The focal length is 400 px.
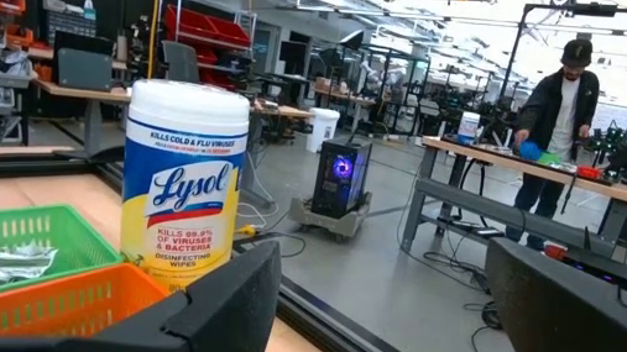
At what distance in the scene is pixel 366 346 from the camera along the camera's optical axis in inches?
14.51

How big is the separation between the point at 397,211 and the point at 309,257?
1348mm

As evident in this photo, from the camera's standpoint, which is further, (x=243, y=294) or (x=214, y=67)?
(x=214, y=67)

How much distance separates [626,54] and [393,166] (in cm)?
247.3

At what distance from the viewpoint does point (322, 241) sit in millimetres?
2670

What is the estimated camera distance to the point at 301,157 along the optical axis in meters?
4.57

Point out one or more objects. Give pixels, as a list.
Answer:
- person (559,117)

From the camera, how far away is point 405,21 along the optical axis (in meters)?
4.97

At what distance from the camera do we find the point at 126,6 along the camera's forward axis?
13.229ft

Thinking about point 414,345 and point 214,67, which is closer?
point 414,345

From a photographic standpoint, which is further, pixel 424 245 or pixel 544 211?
pixel 424 245

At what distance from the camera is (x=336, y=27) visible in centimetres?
522.5

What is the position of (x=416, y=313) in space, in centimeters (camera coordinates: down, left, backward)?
(71.3, -53.4, -202.4)

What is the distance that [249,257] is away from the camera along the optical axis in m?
0.09

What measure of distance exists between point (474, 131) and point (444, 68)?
306.4cm

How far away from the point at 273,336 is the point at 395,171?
4222mm

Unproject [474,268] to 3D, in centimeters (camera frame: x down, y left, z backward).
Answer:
(63.0, -109.3, -262.7)

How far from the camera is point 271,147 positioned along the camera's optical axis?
4768 mm
